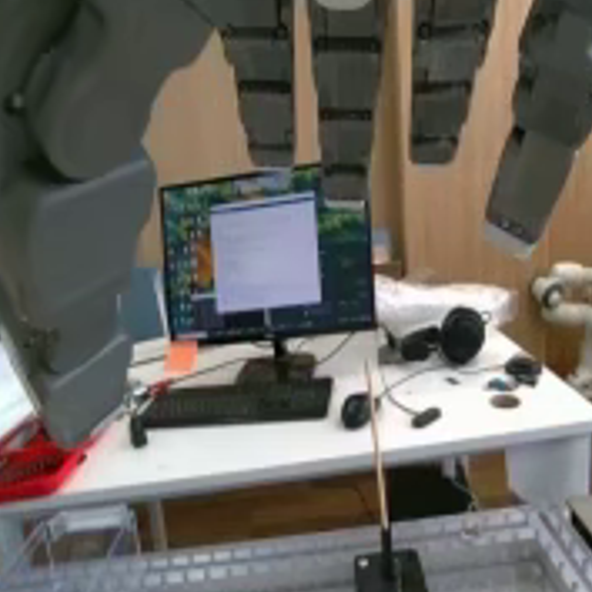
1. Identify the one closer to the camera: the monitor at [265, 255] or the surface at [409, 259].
The monitor at [265, 255]
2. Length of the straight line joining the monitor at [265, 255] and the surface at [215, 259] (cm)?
13.2 cm
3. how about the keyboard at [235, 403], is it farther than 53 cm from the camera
Yep
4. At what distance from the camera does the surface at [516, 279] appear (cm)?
263.0 cm
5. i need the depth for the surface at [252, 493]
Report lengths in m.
2.097 m
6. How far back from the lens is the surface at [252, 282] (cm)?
117.5 cm
